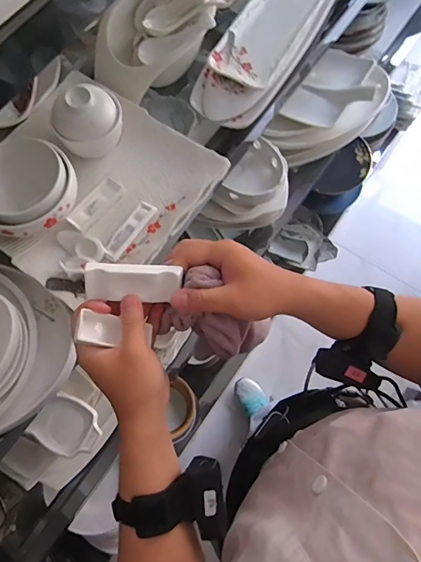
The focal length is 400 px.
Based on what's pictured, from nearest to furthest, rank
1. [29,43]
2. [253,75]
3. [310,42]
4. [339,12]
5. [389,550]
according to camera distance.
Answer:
[389,550] → [253,75] → [310,42] → [339,12] → [29,43]

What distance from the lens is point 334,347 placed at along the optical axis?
434 mm

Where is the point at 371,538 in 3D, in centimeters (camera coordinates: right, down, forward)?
(9.6, 15.4, 24.0)

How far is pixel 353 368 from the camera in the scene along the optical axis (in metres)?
0.426

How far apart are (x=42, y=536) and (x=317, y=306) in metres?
1.111

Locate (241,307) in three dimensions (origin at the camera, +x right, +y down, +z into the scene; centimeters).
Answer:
(3.0, 2.6, 38.8)

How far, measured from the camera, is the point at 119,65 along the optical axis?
27.91 inches

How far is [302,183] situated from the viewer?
1.195 m

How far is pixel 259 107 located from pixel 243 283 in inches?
18.06

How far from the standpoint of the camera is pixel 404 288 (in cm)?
167.9

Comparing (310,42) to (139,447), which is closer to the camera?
(139,447)

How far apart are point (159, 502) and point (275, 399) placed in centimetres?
122.3

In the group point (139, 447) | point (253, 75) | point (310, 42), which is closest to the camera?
point (139, 447)

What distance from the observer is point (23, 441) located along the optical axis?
782 millimetres

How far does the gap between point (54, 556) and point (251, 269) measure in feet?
4.270

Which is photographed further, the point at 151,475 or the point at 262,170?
the point at 262,170

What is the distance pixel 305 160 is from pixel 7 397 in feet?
2.941

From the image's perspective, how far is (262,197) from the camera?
2.821 feet

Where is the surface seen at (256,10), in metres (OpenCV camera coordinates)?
(0.085, -0.505, 0.767)

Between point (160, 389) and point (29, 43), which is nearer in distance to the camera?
point (160, 389)

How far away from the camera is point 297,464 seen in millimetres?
376

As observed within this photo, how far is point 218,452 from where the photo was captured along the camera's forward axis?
1485 millimetres

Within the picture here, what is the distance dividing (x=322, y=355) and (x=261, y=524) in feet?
0.597
